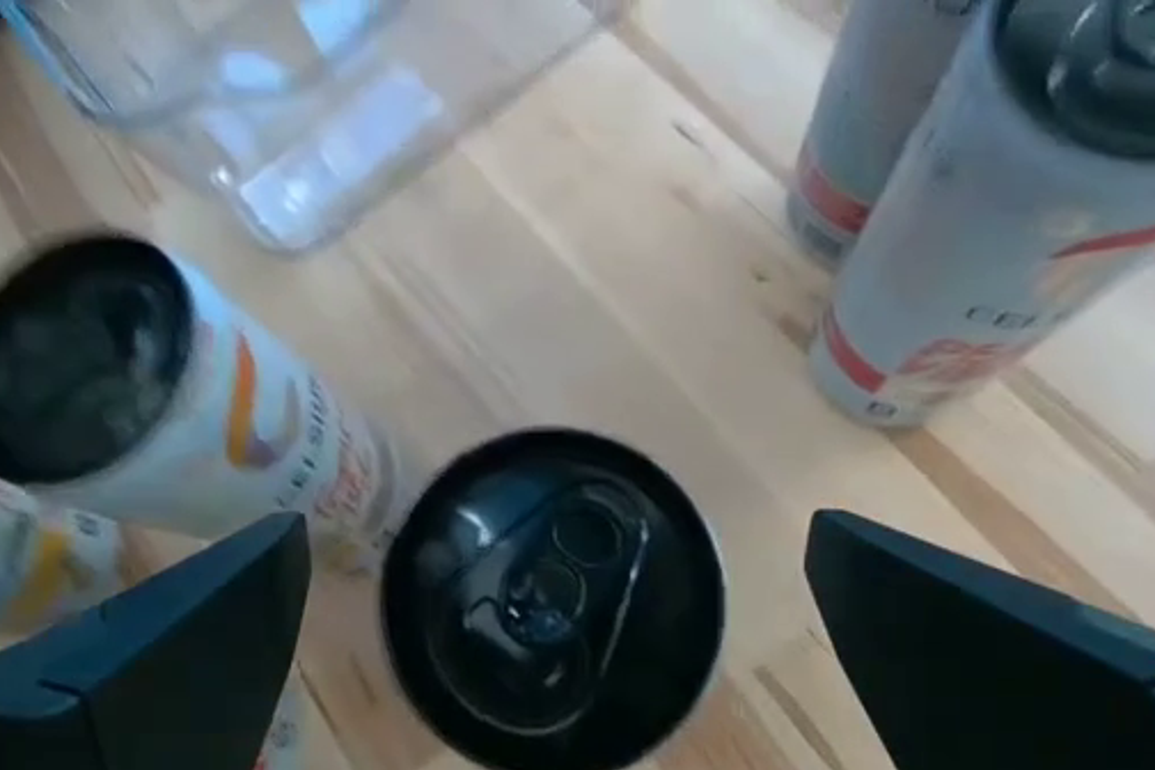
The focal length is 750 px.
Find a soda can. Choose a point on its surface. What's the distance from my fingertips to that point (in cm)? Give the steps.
Where the fingertips would meet: pixel (568, 538), depth: about 10.9 cm
Soda can: pixel (140, 404), depth: about 14.3 cm
Forward = object depth - fingertip depth = 14.3 - 10.9 = 3.4 cm
Right of the fingertips: about -8.0 cm
Down from the fingertips: about -2.0 cm
Distance = sqrt(forward^2 + right^2 + down^2) = sqrt(3.4^2 + (-8.0)^2 + (-2.0)^2) = 8.9 cm
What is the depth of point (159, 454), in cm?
14.5
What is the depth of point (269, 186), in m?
0.34
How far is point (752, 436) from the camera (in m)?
0.27
